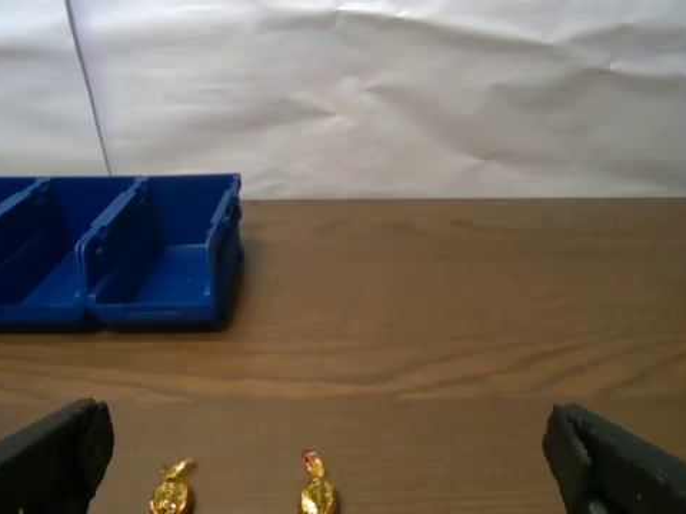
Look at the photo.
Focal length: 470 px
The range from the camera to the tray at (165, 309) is 35.8 cm.
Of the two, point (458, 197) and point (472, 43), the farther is point (458, 197).
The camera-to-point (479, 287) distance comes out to 44.1 cm.
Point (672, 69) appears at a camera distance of 54.5 cm.
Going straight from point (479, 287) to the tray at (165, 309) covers 27.8 cm.
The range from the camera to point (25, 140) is 56.7 cm.
